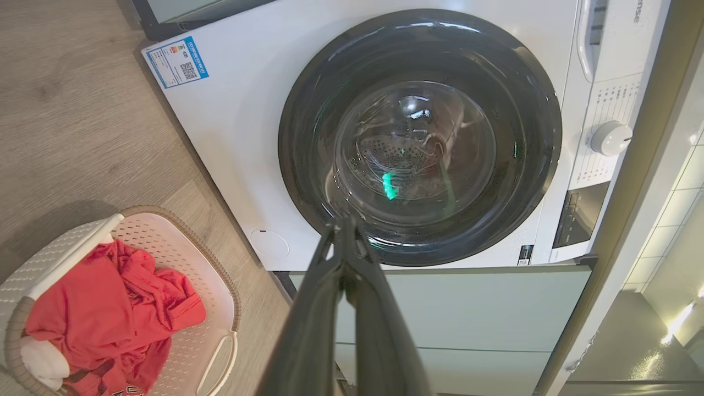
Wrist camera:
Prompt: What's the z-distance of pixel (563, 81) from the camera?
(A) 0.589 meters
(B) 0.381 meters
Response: B

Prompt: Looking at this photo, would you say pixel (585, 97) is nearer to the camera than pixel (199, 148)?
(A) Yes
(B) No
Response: A

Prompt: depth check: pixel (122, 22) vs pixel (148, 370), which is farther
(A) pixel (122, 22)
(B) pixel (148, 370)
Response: A

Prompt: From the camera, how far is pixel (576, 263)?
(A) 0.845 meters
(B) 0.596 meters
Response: B

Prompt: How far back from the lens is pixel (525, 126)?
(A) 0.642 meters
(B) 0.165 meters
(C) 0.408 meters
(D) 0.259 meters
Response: C

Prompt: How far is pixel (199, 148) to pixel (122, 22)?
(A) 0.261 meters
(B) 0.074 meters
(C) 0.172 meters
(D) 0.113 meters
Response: A

